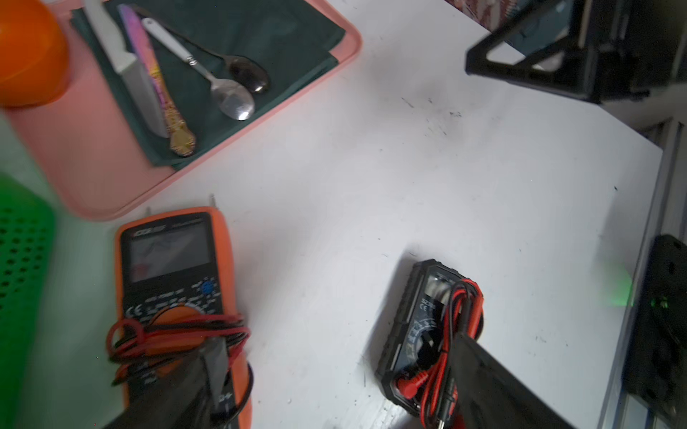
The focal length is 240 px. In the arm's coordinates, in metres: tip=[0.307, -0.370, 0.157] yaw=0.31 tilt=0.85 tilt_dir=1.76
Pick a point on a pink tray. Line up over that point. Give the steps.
Pink tray: pixel (93, 175)
Where the gripper would land: (318, 325)
Offset right in the image: about -0.226 m
Offset up in the image: about 0.128 m
Image right, in the arm's axes = (cos(yaw), sin(yaw)) = (cos(0.31), sin(0.31)) = (0.952, 0.305)
Image up, in the arm's axes = (-sin(yaw), cos(yaw)) = (-0.305, 0.952)
Move = offset right * image right + offset up * image up = -0.226 * (0.952, 0.305) + 0.128 * (-0.305, 0.952) = (-0.254, 0.053) m
Target = tip + move = (0.307, -0.370) + (-0.254, 0.053) = (0.053, -0.317) m
Length of the move = sqrt((-0.254)^2 + 0.053^2) = 0.259 m
Lined up before the move (within 0.02 m)? 0.259 >= 0.02, so no
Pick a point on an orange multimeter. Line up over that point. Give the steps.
Orange multimeter: pixel (170, 267)
Where the gripper would land: (318, 325)
Offset right in the image: about -0.118 m
Offset up in the image: about 0.041 m
Image right, in the arm's axes = (cos(yaw), sin(yaw)) = (cos(0.31), sin(0.31)) = (0.952, 0.305)
Image up, in the arm's axes = (-sin(yaw), cos(yaw)) = (-0.305, 0.952)
Move = offset right * image right + offset up * image up = -0.118 * (0.952, 0.305) + 0.041 * (-0.305, 0.952) = (-0.125, 0.003) m
Target = tip + move = (0.307, -0.370) + (-0.125, 0.003) = (0.182, -0.367) m
Length of the move = sqrt((-0.125)^2 + 0.003^2) = 0.125 m
Lined up before the move (within 0.02 m)? 0.125 >= 0.02, so no
